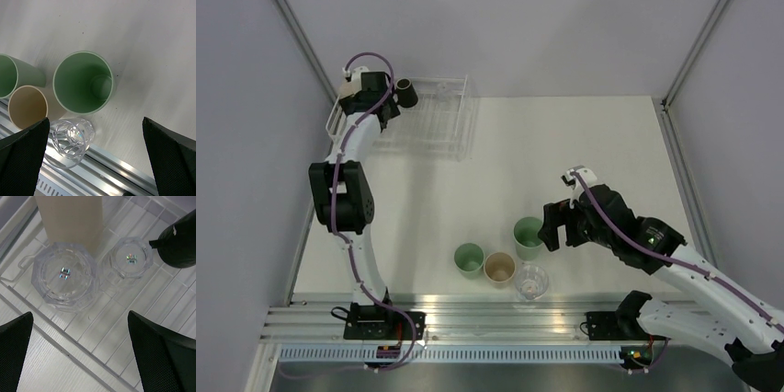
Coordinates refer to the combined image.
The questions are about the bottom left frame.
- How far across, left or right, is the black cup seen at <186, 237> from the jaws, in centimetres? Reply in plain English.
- Compared with the fingertips, the black cup seen at <186, 237> sits off to the side by 12.6 cm to the right.
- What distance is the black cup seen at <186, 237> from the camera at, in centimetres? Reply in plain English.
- The black cup seen at <186, 237> lies at roughly 18.6 cm from the camera.
